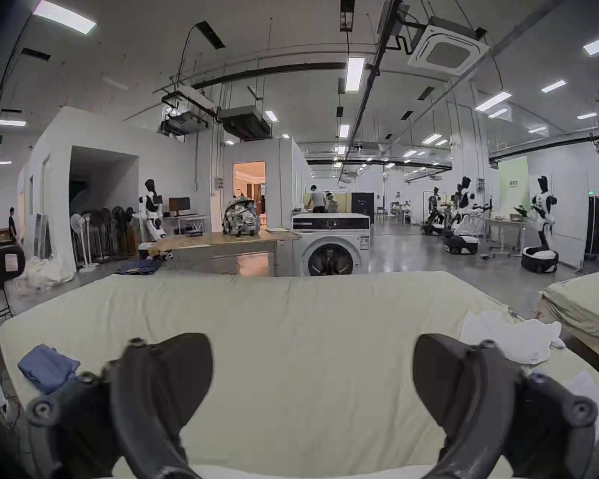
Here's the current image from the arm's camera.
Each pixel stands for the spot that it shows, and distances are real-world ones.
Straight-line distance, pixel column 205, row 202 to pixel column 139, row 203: 2.92 m.
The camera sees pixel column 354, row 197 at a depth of 7.76 m.
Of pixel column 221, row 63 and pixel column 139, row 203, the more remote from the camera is pixel column 221, row 63.
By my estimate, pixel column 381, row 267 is 3.26 m from the camera.
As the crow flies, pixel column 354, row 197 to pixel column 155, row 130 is 7.18 m.
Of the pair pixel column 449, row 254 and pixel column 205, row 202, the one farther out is pixel column 205, row 202.
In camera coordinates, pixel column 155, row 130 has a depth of 4.74 m.
